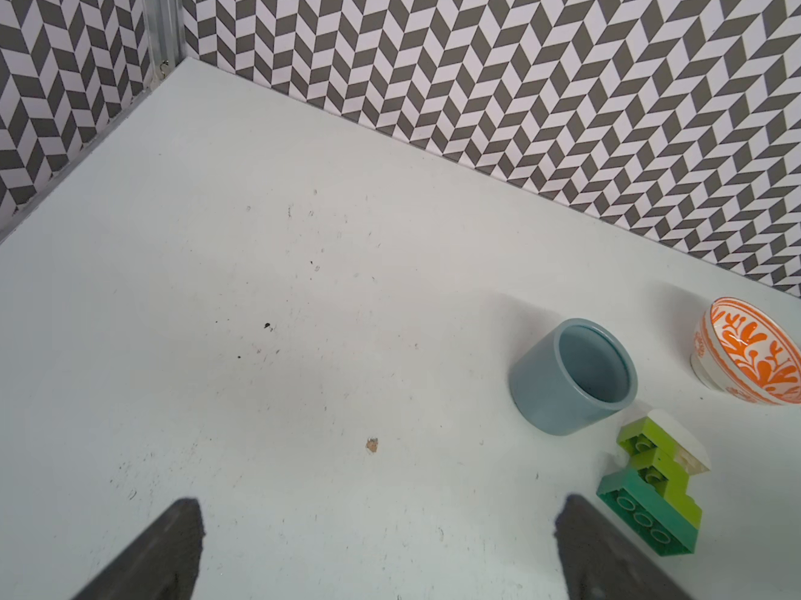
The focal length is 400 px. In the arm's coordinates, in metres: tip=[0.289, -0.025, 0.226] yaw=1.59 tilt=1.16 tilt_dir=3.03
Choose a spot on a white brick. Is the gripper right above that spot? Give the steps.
White brick: at (692, 442)
Going straight down, the gripper lands at: (268, 577)
Error right in the picture ~ 0.364 m
Error up in the picture ~ 0.099 m
Picture right, in the arm's axes = (cos(yaw), sin(yaw)) = (cos(1.59), sin(1.59)) = (-0.019, 1.000)
Picture up, in the arm's axes = (-sin(yaw), cos(yaw)) = (-1.000, -0.019)
Move = error right * picture right + error up * picture up = 0.364 * (-0.019, 1.000) + 0.099 * (-1.000, -0.019) = (-0.106, 0.362) m
Target = tip + move = (0.289, -0.025) + (-0.106, 0.362) = (0.183, 0.337) m
Distance to move = sqrt((-0.106)**2 + 0.362**2) = 0.377 m
Lined up (within 0.02 m)? 0.377 >= 0.02, so no
